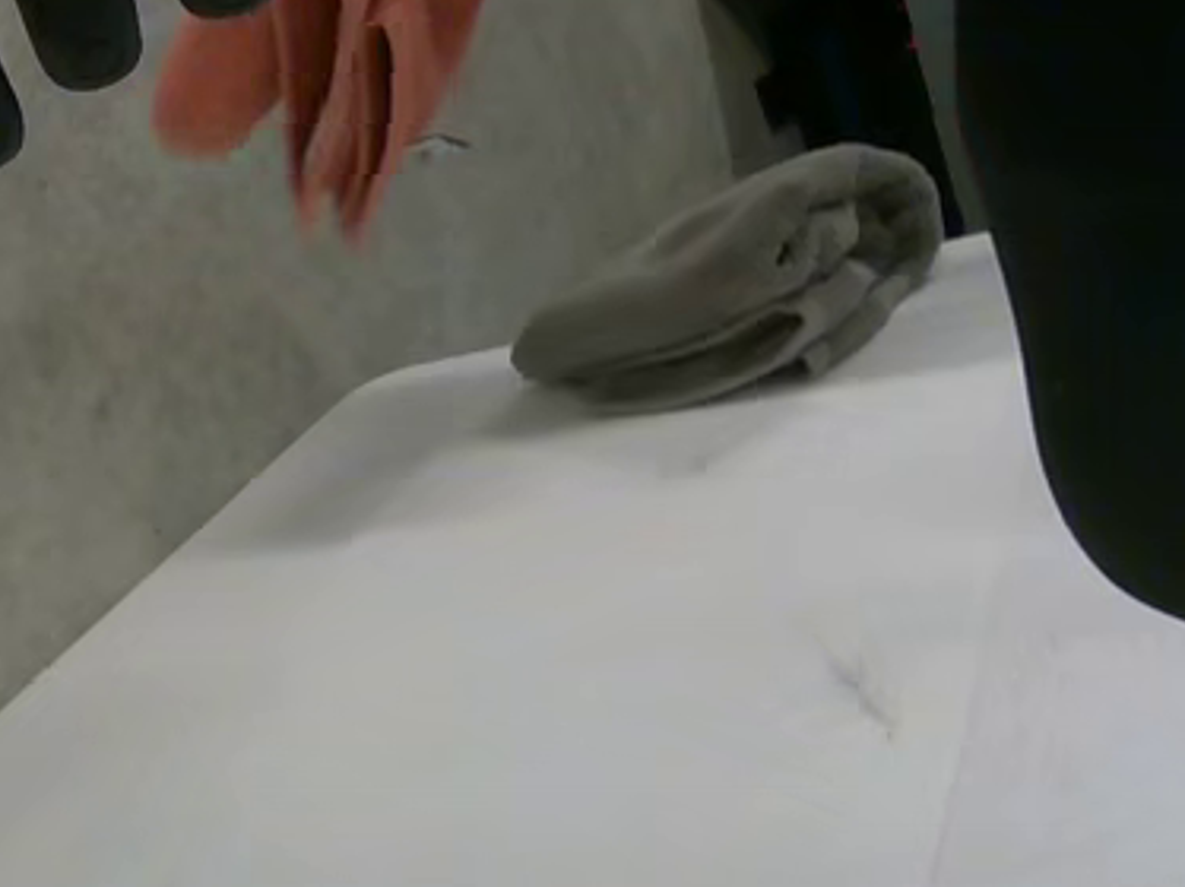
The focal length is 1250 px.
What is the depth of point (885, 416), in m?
0.572
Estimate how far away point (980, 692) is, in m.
0.390
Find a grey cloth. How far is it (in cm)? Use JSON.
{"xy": [787, 270], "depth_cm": 61.4}
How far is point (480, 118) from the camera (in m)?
1.208
